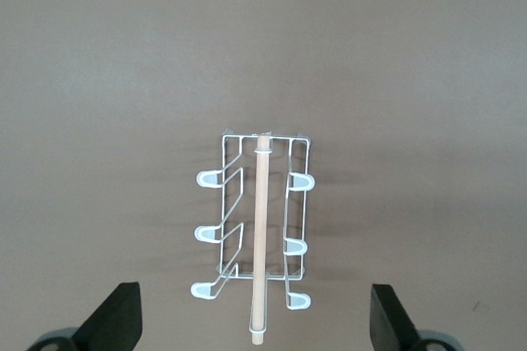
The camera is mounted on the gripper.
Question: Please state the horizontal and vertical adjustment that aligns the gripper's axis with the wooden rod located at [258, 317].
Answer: left: 1.6 centimeters, then down: 14.9 centimeters

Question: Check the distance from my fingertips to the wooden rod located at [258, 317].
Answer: 32.0 centimeters

